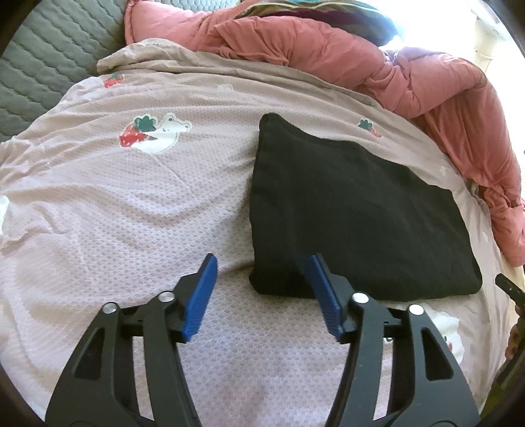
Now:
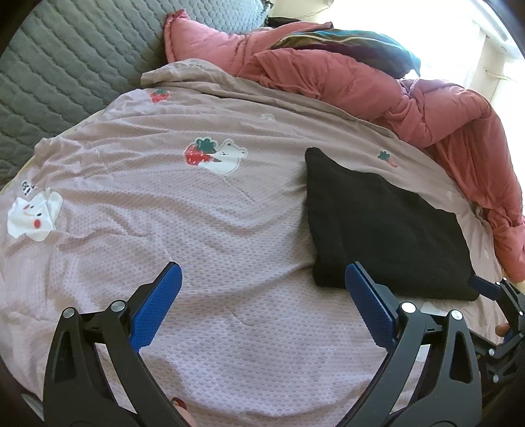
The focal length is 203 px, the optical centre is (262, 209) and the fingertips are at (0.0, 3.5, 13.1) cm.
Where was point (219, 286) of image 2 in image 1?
[125, 293]
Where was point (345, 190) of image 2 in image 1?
[308, 161]
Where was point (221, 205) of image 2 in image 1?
[143, 189]
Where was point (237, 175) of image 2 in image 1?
[172, 152]
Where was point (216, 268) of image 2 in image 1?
[125, 269]
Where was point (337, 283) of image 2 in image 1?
[288, 290]
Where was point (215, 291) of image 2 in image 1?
[121, 299]
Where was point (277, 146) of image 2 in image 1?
[229, 116]
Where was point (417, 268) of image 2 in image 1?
[410, 262]
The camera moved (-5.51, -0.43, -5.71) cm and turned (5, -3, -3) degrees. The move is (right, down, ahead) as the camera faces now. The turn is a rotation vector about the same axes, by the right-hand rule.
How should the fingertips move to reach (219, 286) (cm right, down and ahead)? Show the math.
Match in image 1: (125, 293)
Lens distortion: too large to triangulate
Estimated depth ≈ 15.6 cm
Right of the camera ≈ -3.6 cm
Down from the camera ≈ 6.3 cm
Offset = (right, down, depth) - fingertips = (-3.6, 6.3, 15.6) - (0.0, 3.5, 13.1) = (-3.6, 2.8, 2.5) cm
Would closing now pinch that exact spot? no
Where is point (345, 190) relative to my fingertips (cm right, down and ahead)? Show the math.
Match in image 1: (308, 161)
Lens distortion: too large to triangulate
Estimated depth ≈ 27.6 cm
Right of the camera ≈ 12.1 cm
Down from the camera ≈ -2.8 cm
Offset = (right, down, depth) - fingertips = (12.1, -2.8, 27.6) - (0.0, 3.5, 13.1) = (12.1, -6.3, 14.5) cm
Would closing now pinch that exact spot? no
